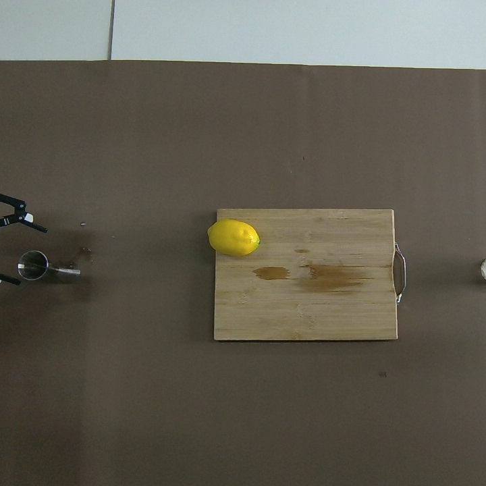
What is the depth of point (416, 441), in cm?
83.1
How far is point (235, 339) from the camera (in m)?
0.845
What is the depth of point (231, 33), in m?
0.940
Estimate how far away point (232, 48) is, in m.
0.937
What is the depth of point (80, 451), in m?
0.814
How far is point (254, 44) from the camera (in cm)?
93.5
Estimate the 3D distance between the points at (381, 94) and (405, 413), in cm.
61.6
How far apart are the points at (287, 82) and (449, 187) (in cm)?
38.1
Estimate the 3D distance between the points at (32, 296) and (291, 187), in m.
0.522
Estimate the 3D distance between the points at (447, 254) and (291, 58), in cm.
49.7
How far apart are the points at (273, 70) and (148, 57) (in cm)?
25.0
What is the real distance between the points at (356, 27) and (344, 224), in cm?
41.8
